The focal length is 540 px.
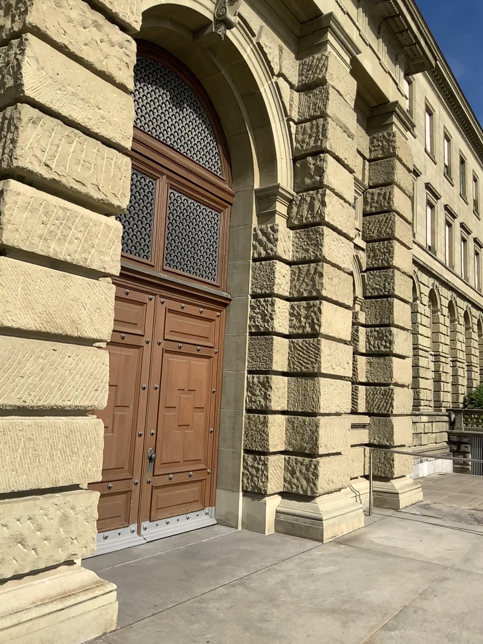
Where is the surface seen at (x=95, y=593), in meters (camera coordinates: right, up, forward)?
(-0.99, -1.90, 3.66)

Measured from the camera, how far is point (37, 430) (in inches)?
138

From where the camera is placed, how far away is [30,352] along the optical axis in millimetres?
3498

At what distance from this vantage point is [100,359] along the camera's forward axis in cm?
397

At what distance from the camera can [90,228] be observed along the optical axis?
390 centimetres

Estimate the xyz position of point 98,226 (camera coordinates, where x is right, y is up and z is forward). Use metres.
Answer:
(-1.05, 0.65, 3.94)

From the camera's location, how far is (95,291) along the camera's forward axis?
13.0ft

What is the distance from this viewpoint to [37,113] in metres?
3.57

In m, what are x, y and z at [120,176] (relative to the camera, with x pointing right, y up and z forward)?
(-0.91, 1.05, 4.07)

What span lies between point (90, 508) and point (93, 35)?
11.5ft

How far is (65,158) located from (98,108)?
1.76 feet

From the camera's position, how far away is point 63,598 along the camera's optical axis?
11.5 feet

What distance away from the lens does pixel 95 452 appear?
388 centimetres

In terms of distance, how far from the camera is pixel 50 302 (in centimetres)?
362
